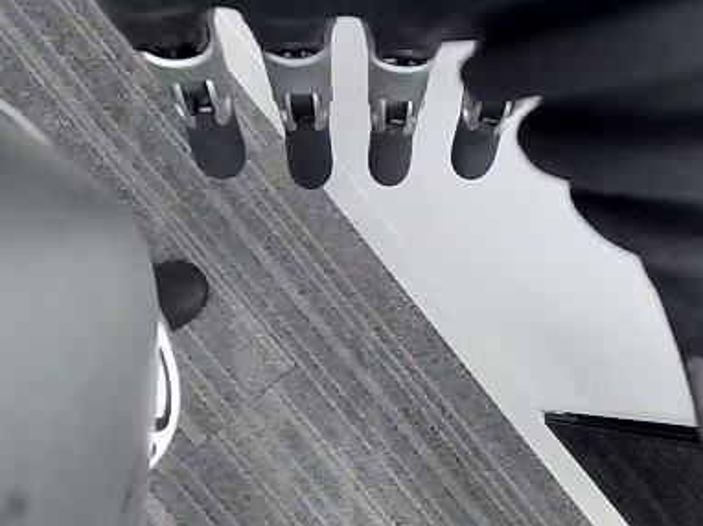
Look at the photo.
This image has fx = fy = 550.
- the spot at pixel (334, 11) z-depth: 2.8 inches
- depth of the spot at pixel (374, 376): 28.4 inches
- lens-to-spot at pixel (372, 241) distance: 29.5 inches
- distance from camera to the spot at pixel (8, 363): 5.5 inches
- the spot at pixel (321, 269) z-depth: 29.2 inches
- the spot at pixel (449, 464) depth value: 27.8 inches
